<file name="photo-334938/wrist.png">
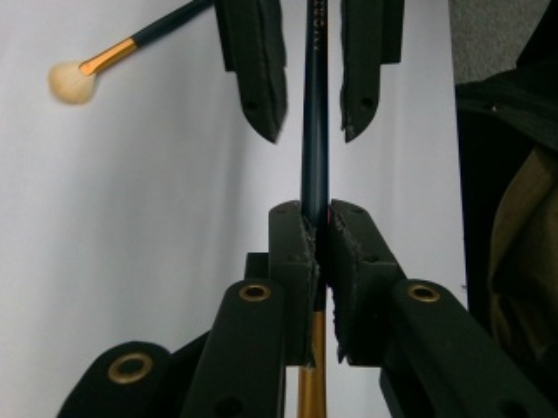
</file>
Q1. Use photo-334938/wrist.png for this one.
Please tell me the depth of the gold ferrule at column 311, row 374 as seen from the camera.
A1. 8.7 centimetres

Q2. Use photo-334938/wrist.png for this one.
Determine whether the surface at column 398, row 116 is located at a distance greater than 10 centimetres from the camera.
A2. Yep

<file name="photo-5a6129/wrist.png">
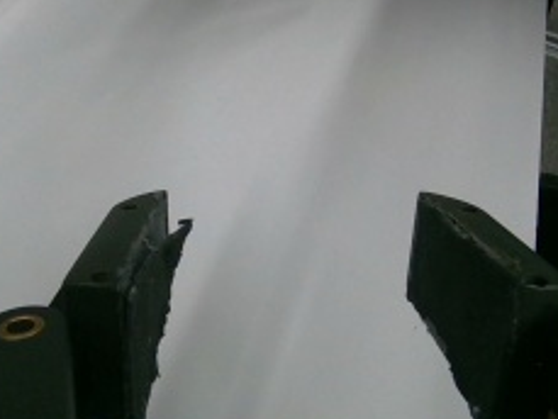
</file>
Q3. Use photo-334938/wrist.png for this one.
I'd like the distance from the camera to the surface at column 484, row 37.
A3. 95.7 centimetres

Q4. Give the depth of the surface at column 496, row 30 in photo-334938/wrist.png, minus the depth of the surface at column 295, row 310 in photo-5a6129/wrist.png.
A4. 75.9 centimetres

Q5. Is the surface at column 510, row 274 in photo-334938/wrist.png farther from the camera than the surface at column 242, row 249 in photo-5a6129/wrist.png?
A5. Yep

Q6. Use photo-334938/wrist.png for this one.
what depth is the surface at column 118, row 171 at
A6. 21.1 centimetres

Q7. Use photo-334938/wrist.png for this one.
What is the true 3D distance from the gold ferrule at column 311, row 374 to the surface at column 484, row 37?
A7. 112.0 centimetres

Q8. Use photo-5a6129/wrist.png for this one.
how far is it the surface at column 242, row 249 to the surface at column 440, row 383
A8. 8.7 centimetres

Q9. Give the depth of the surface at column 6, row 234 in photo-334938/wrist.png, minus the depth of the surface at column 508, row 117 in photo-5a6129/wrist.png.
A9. -6.7 centimetres

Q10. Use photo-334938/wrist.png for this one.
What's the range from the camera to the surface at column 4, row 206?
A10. 20.7 centimetres

